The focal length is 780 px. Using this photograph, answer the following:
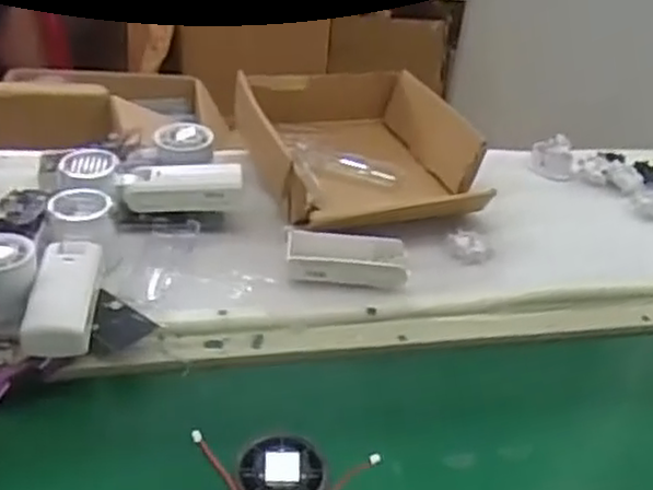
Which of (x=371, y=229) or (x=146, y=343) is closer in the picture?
(x=146, y=343)

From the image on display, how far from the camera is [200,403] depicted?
587 millimetres

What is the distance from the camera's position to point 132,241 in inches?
27.80

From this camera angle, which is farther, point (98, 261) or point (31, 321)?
point (98, 261)

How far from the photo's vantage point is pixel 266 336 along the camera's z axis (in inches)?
25.07

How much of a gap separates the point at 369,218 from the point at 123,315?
0.806ft

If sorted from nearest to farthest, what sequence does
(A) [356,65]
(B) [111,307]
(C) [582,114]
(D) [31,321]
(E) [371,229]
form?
(D) [31,321] → (B) [111,307] → (E) [371,229] → (C) [582,114] → (A) [356,65]

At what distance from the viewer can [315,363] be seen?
62.5 cm

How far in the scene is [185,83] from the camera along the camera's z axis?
164.8cm

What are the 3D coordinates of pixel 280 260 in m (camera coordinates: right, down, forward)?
(-0.041, 0.014, 0.701)

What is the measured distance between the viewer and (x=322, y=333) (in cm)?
64.7

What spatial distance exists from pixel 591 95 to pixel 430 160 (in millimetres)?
652

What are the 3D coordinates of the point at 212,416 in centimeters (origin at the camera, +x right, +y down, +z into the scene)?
(-8.4, 12.6, 58.2)

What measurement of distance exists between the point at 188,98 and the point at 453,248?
1.063 meters

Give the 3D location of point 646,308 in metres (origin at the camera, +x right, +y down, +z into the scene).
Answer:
(0.301, 0.060, 0.722)

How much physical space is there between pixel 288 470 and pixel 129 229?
0.328m

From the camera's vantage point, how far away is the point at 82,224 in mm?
661

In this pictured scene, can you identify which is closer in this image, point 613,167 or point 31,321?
point 31,321

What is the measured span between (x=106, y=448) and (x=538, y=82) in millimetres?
1231

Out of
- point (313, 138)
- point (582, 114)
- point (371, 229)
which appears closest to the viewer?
point (371, 229)

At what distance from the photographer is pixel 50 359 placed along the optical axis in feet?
1.875

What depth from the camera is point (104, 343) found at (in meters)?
0.595

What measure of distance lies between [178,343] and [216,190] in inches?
6.59
